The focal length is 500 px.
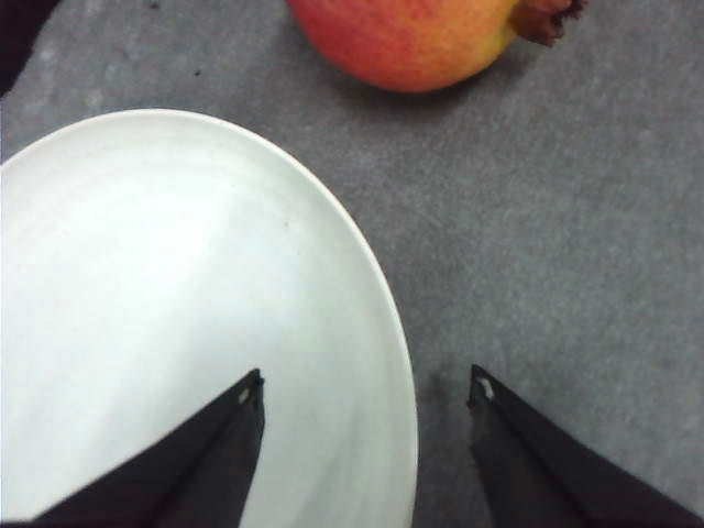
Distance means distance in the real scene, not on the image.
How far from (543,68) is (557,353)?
0.297 feet

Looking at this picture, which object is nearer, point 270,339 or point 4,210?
point 270,339

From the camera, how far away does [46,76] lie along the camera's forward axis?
0.23 meters

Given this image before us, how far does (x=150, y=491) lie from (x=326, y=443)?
0.286 ft

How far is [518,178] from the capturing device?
15.8cm

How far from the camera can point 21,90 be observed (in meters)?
0.23

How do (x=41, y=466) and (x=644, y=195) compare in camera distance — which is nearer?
(x=644, y=195)

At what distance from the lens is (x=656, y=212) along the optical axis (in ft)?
0.48

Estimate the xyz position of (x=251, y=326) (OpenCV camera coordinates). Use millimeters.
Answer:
(-40, 22, 173)

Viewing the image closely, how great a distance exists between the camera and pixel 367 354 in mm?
148

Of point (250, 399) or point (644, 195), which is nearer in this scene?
point (250, 399)

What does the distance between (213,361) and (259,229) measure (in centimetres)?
4.9

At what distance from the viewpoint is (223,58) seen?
0.659 ft

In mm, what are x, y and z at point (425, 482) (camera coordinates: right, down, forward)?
(18, 66, 151)

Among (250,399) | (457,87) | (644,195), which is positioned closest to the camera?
(250,399)

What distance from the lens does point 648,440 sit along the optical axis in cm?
13.6

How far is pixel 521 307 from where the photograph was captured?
151 mm

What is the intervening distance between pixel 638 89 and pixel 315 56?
11.1cm

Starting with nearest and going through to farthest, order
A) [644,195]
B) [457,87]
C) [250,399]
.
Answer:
1. [250,399]
2. [644,195]
3. [457,87]

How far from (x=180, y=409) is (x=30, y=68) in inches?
6.98

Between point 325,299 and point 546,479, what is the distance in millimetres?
93

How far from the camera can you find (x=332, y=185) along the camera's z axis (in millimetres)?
177

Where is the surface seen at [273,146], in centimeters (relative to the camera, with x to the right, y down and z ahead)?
(-2.9, -3.7, 15.8)
